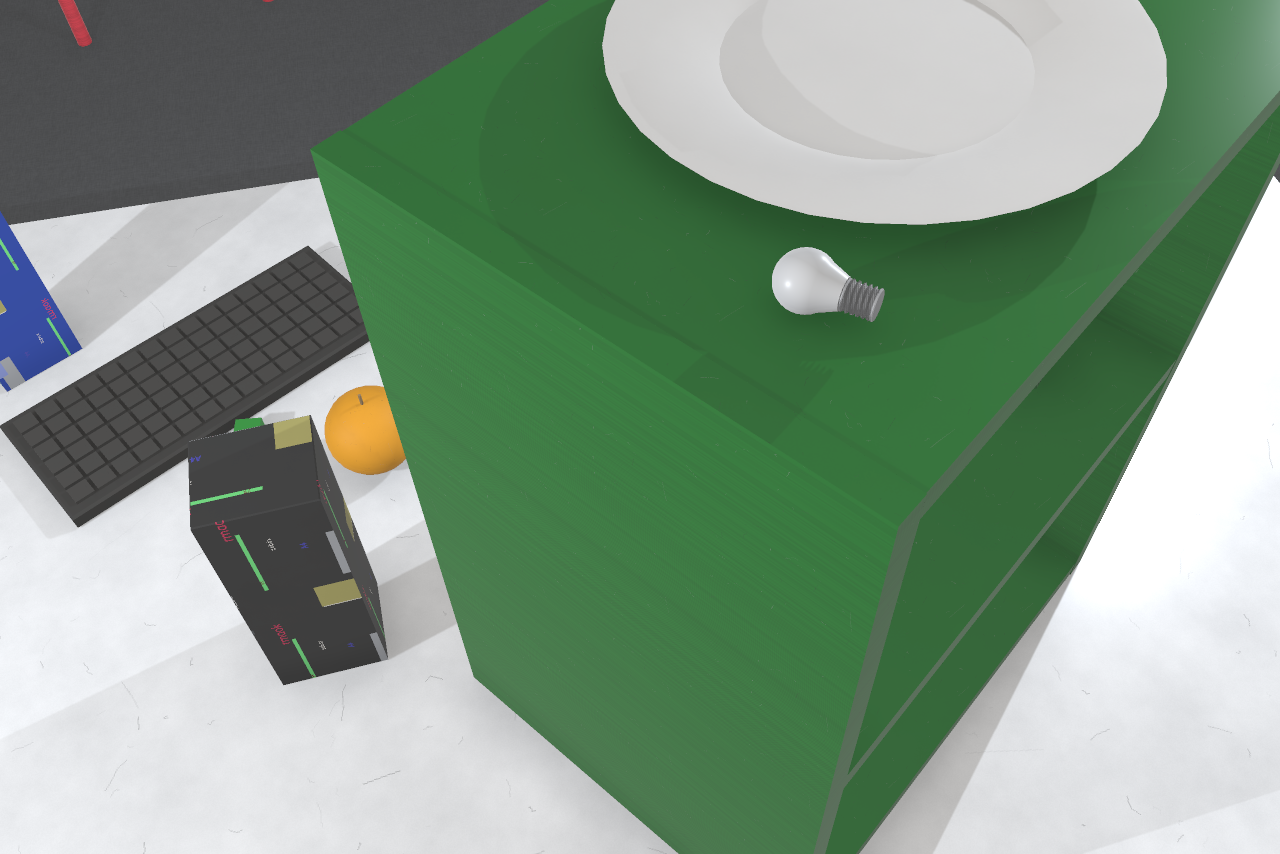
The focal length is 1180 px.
Operator: Tell me the distance from the viewpoint to the point at x=49, y=160.
Robot: About 217.9 cm
Operator: What distance is there between the box near x=286, y=548 and the keyboard near x=188, y=384?
Robot: About 33.6 cm
Operator: What's the distance between the bulb near x=822, y=286 and the point at x=727, y=355?
Robot: About 3.8 cm
